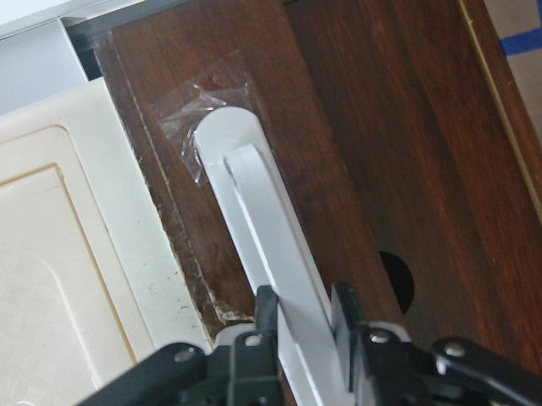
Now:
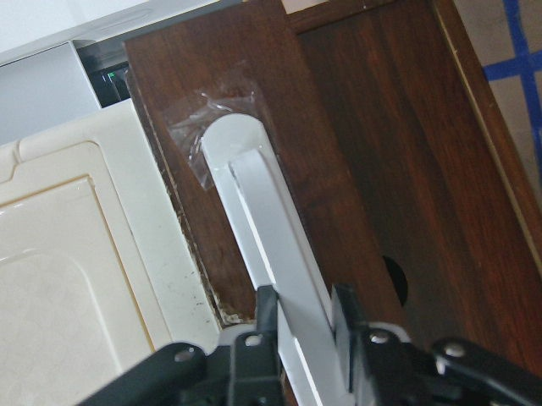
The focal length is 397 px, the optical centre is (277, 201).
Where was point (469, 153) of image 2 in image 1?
[484, 137]
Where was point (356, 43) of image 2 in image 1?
[359, 12]
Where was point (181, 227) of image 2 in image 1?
[162, 223]
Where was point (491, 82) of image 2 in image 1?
[510, 57]
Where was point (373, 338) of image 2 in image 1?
on the gripper
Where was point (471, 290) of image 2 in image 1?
[483, 289]
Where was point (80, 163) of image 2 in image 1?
[46, 151]
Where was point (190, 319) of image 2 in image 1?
[174, 324]
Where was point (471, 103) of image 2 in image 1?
[487, 81]
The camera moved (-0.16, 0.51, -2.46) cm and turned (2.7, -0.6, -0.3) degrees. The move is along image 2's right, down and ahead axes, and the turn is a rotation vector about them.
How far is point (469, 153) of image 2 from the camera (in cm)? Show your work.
In image 1: (484, 137)
Lens distortion: small
Without the rotation = (484, 137) rotated by (-2.7, 0.6, 0.3) degrees = (488, 157)
Parallax in x = 488 - 469 = 19 px
Pixels from centre = 488 - 277 = 211 px
Depth = (focal length * move right - pixels from centre * move ahead) / parallax = (397 * (-0.16) - 211 * (-2.46)) / 19 = (-63.52 - (-519.06)) / 19 = 455.54 / 19 = 24.0 cm
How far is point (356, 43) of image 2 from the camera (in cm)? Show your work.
In image 1: (359, 12)
Lens distortion: small
Without the rotation = (359, 12) rotated by (-2.7, 0.6, 0.3) degrees = (363, 35)
Parallax in y = 35 - 43 = -8 px, too small to triangulate
Estimated depth: about 23.5 cm
